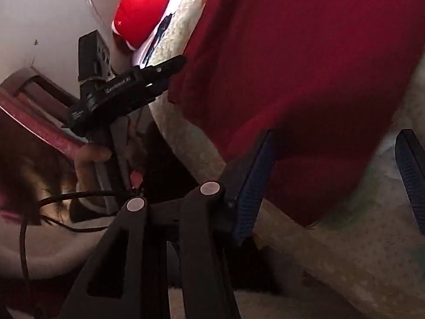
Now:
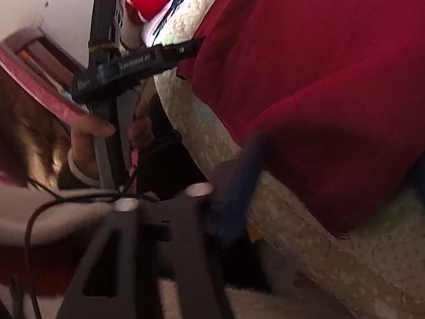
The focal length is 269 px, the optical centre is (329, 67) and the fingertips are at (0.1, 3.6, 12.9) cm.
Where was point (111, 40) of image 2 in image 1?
[98, 73]
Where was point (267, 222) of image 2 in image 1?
[262, 225]
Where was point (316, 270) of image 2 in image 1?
[307, 263]
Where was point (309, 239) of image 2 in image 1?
[294, 235]
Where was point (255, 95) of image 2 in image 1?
[233, 112]
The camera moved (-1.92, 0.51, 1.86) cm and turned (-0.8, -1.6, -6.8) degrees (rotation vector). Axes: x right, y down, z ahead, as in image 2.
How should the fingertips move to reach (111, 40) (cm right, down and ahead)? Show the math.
Same point in image 1: (98, 73)
Lens distortion: too large to triangulate
Depth by eye ≈ 20.2 cm
Right of the camera ≈ -21.9 cm
Down from the camera ≈ -2.8 cm
Offset = (right, down, depth) − fingertips = (-21.9, -2.8, 20.2) − (0.1, 3.6, 12.9) = (-22.0, -6.4, 7.3) cm
Would closing now pinch that exact spot? no
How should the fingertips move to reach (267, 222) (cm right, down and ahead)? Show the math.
Same point in image 1: (262, 225)
Lens distortion: too large to triangulate
Depth by eye ≈ 14.2 cm
Right of the camera ≈ -3.8 cm
Down from the camera ≈ 9.5 cm
Offset = (right, down, depth) − fingertips = (-3.8, 9.5, 14.2) − (0.1, 3.6, 12.9) = (-3.9, 5.9, 1.3) cm
Would closing now pinch that exact spot? no
